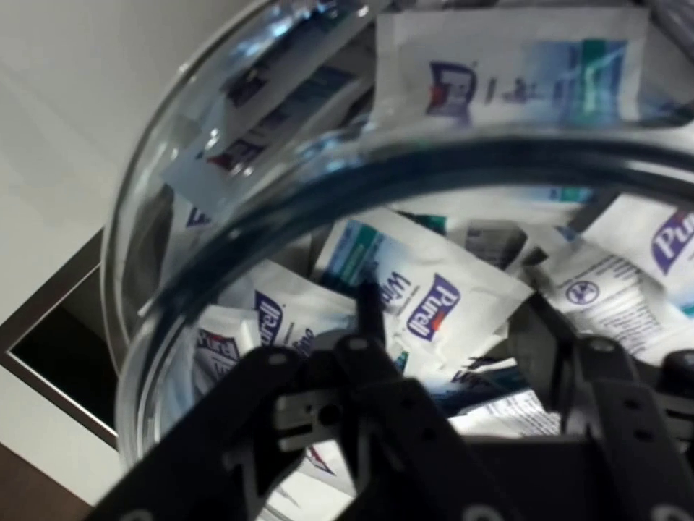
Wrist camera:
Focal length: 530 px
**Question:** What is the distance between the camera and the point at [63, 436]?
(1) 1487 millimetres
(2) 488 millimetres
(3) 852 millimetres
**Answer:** (2) 488 millimetres

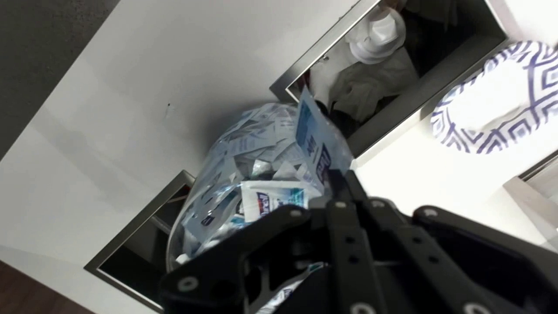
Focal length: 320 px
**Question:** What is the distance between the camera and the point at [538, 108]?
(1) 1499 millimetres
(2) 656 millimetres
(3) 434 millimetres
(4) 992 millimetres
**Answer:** (3) 434 millimetres

